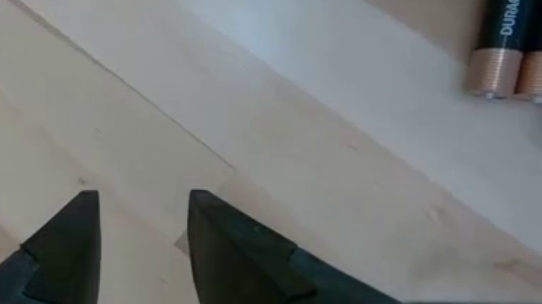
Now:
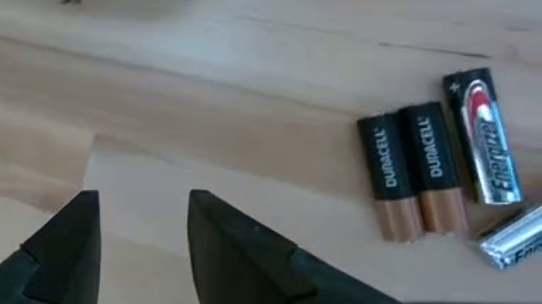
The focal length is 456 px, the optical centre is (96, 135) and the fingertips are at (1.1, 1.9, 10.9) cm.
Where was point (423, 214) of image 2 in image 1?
[519, 76]
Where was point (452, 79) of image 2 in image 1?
out of view
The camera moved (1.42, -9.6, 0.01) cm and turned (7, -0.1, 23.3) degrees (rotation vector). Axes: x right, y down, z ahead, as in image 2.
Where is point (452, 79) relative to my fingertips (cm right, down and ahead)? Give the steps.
In image 1: out of view, so can't triangulate
Estimated depth ≈ 16.6 cm
Right of the camera ≈ 13.1 cm
Down from the camera ≈ -2.1 cm
Offset = (right, down, depth) − fingertips = (13.1, -2.1, 16.6) − (1.1, 1.9, 10.9) = (12.0, -4.0, 5.7) cm
Between the fingers? no
